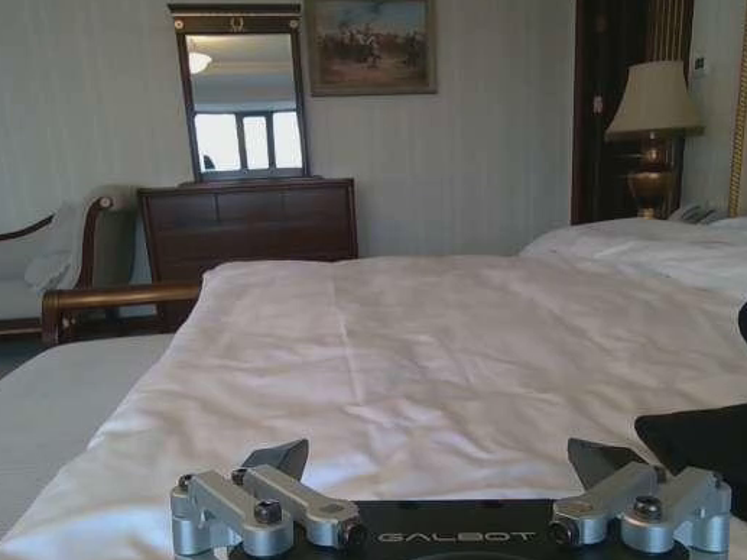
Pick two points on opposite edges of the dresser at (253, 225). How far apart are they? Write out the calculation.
Physical span ≈ 113.1 cm
Edge pixels: (145, 237), (354, 215)
Span in pixels = sqrt((354 - 145)^2 + (237 - 215)^2) = 210 px
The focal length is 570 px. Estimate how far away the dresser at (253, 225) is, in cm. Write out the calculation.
Distance from the camera = focal length * physical span / span in pixels = 570 * 113.1 / 210 = 307.0 cm
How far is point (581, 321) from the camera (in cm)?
95.7
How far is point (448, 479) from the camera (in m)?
0.47
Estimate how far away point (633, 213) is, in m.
3.92
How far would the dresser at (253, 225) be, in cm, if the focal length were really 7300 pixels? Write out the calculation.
Distance from the camera = focal length * physical span / span in pixels = 7300 * 113.1 / 210 = 3931.6 cm
